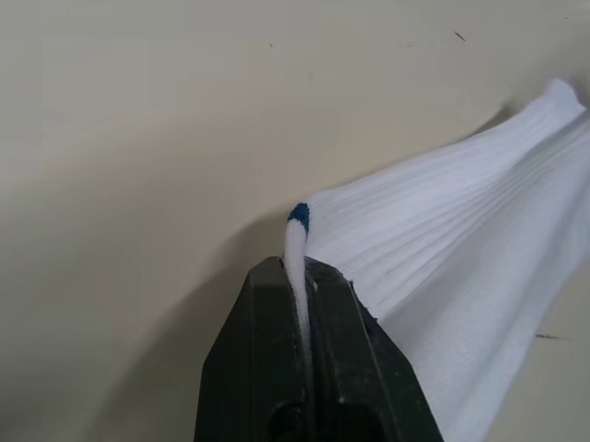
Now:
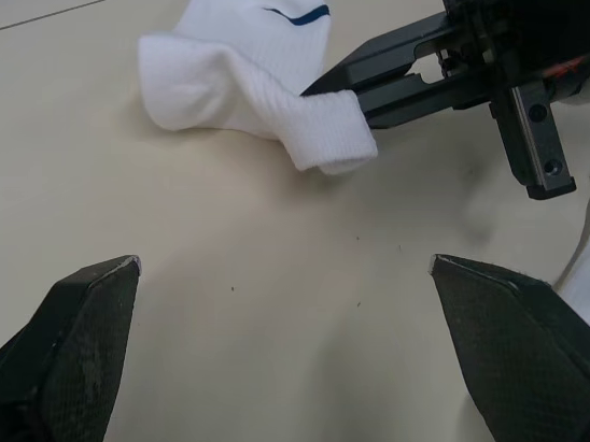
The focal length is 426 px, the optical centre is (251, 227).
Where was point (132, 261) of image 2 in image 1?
on the gripper
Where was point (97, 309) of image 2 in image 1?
on the gripper
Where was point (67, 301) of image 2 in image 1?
on the gripper
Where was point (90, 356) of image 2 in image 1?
on the gripper
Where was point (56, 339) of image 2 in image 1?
on the gripper
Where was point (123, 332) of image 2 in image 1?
on the gripper
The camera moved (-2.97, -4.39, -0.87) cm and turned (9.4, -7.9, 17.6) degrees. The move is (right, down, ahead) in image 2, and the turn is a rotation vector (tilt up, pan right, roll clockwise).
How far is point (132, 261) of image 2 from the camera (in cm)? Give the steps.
In image 1: it moves with the camera, so can't triangulate
Depth ≈ 9.8 cm
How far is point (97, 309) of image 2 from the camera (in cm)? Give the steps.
In image 1: it moves with the camera, so can't triangulate
Depth ≈ 7.4 cm
